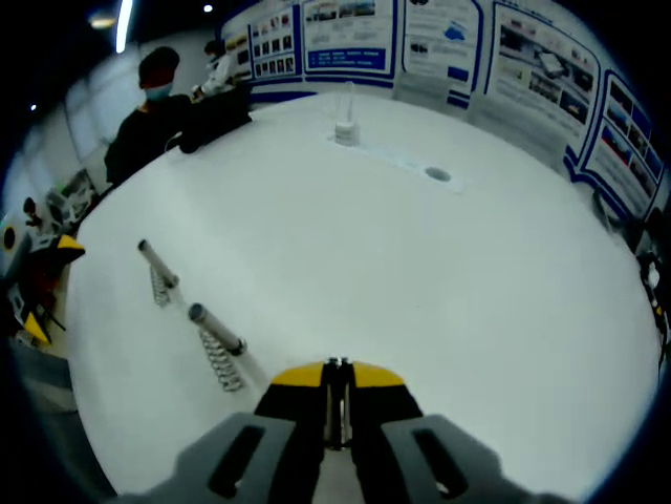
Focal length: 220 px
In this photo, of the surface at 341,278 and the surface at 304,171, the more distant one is the surface at 304,171.
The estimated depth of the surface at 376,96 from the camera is 67.8 inches.
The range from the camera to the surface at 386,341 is 5.7 inches.
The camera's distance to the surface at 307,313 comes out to 6.3 inches.
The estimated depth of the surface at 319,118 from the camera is 19.3 inches.
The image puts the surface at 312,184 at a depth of 10.6 inches.
